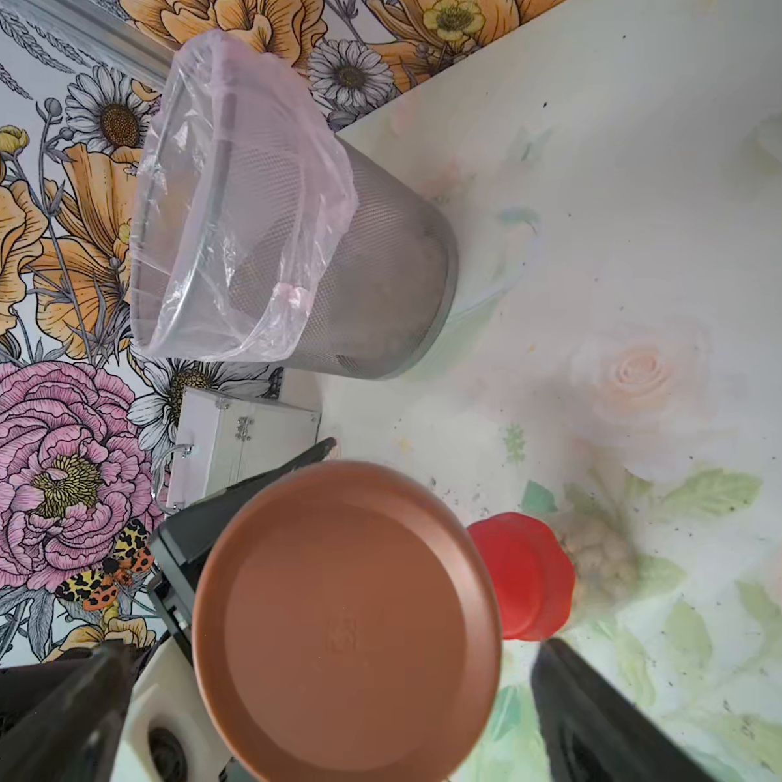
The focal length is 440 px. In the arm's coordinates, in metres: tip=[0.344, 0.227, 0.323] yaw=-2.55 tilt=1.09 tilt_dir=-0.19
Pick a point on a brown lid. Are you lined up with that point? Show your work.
Brown lid: pixel (347, 623)
Spot straight below the gripper: (380, 647)
Error right in the picture ≈ -0.006 m
Error up in the picture ≈ 0.005 m
Picture right, in the arm's axes = (cos(yaw), sin(yaw)) = (cos(-2.55), sin(-2.55)) = (-0.830, -0.558)
Picture up, in the arm's axes = (-sin(yaw), cos(yaw)) = (0.558, -0.830)
Move = error right × picture right + error up × picture up = -0.006 × (-0.830, -0.558) + 0.005 × (0.558, -0.830) = (0.008, -0.001) m
New position = tip + move = (0.344, 0.227) + (0.008, -0.001) = (0.352, 0.226) m
Distance to move = √(0.008² + (-0.001)²) = 0.008 m
Lined up (within 0.02 m)? 0.008 < 0.02, so yes
